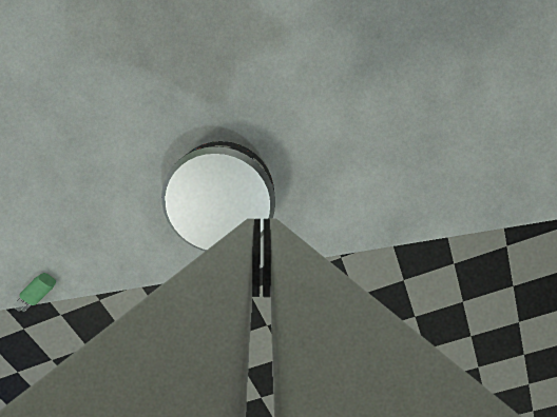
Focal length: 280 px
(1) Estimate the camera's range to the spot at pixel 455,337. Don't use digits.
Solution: Twelve inches.
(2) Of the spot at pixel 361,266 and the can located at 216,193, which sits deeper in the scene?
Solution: The spot at pixel 361,266.
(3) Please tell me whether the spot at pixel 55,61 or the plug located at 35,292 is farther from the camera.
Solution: The plug located at 35,292.
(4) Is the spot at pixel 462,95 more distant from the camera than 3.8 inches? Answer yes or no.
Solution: Yes.
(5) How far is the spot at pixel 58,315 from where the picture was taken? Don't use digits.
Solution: Eleven inches.
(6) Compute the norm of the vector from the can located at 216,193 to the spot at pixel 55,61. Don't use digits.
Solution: Six inches.
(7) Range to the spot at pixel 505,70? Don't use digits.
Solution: Nine inches.
